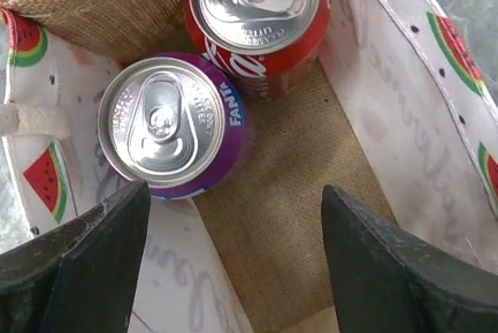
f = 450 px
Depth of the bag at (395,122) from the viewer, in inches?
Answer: 9 in
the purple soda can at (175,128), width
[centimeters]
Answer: 6 cm
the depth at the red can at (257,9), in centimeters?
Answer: 18 cm
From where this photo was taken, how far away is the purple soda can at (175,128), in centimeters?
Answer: 18 cm
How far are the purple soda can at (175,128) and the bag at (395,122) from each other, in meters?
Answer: 0.11 m
